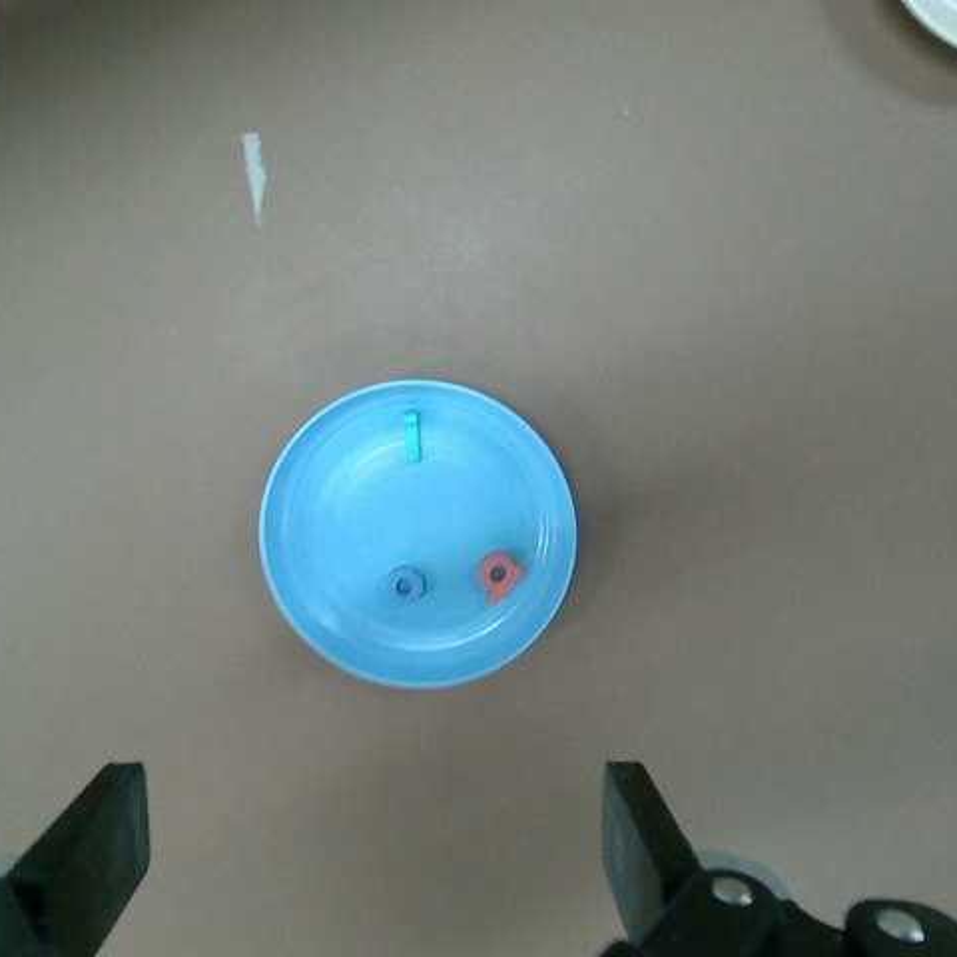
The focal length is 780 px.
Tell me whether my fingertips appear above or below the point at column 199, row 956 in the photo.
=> In the photo, the fingertips are above the point at column 199, row 956.
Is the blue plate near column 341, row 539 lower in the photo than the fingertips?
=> Nope.
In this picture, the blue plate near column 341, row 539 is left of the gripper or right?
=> Left, I think.
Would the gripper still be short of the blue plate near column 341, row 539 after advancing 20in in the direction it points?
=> nope
